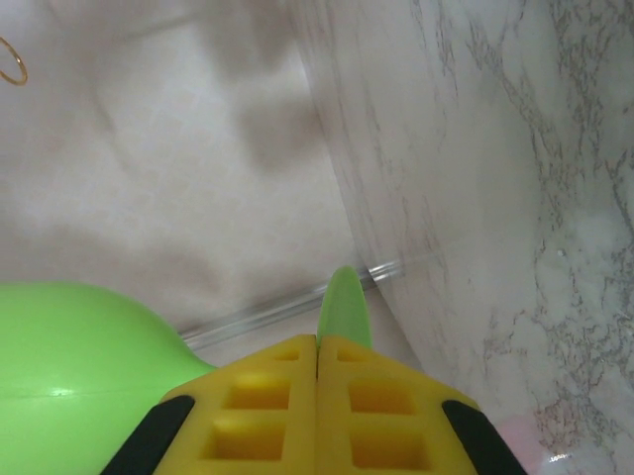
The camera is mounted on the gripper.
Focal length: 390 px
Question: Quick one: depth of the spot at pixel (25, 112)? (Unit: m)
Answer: 0.566

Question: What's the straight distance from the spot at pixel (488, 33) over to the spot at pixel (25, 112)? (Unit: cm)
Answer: 66.2

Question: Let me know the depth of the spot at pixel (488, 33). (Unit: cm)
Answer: 13.6

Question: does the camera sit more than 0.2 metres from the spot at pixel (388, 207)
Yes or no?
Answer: yes

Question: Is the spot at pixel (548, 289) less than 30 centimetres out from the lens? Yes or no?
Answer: yes

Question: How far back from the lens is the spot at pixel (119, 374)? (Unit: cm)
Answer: 12.3

